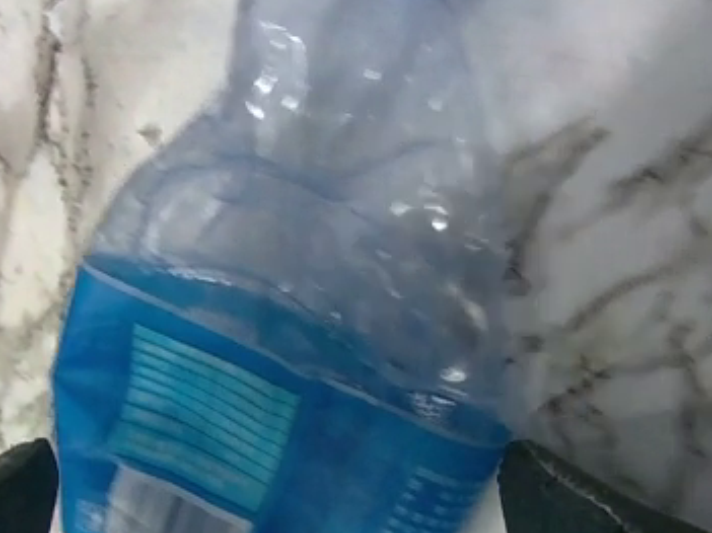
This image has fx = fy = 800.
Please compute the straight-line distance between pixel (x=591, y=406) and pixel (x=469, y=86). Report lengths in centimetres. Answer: 5.8
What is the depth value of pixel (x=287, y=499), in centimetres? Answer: 13.2
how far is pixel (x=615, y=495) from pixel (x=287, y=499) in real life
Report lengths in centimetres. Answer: 5.3
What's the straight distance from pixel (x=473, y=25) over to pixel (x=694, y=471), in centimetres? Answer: 8.0
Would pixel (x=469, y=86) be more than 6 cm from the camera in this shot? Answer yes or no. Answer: yes
